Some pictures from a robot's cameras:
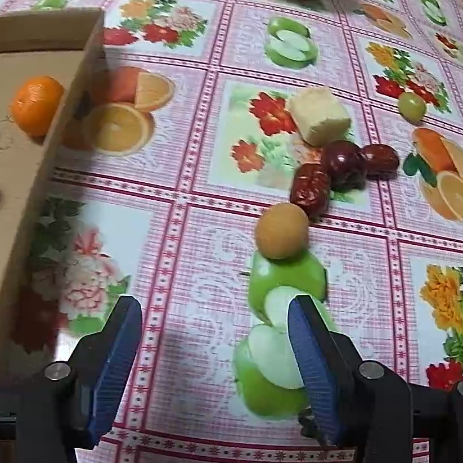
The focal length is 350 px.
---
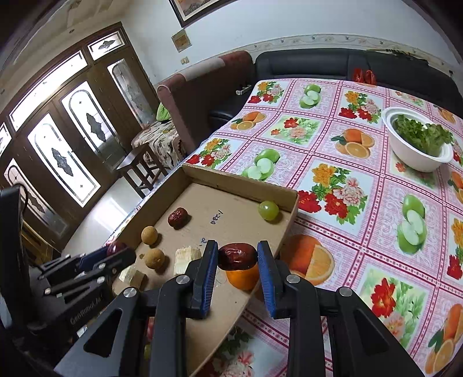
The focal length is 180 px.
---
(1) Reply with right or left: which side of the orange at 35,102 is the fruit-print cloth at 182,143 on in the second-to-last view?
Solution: Right
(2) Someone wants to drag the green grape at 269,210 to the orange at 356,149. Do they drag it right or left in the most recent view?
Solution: Right
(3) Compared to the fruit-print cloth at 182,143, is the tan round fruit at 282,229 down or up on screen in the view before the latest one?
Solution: Down
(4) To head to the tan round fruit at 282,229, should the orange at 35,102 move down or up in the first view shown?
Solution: Down
